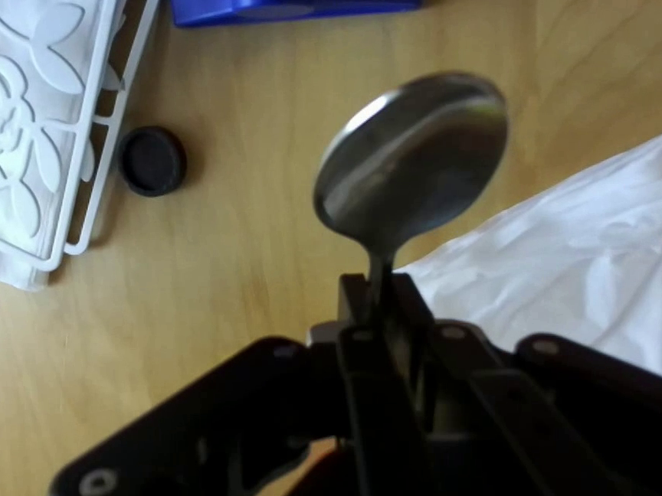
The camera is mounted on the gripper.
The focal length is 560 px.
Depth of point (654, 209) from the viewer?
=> Roughly 219 millimetres.
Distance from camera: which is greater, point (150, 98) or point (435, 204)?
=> Point (150, 98).
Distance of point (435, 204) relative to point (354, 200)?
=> Roughly 22 millimetres.
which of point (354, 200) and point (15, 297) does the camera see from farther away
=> Point (15, 297).
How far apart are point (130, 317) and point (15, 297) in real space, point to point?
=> Roughly 69 millimetres.
